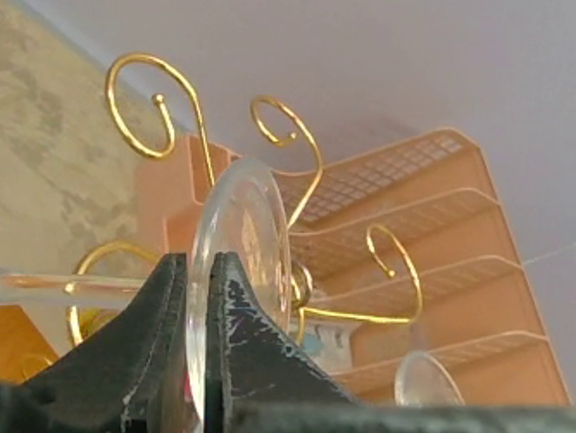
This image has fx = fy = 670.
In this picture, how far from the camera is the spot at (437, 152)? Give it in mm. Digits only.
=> 836
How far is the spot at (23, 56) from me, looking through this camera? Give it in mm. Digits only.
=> 679
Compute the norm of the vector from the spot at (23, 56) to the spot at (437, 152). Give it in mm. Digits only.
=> 496
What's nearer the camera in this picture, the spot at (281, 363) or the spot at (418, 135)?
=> spot at (281, 363)
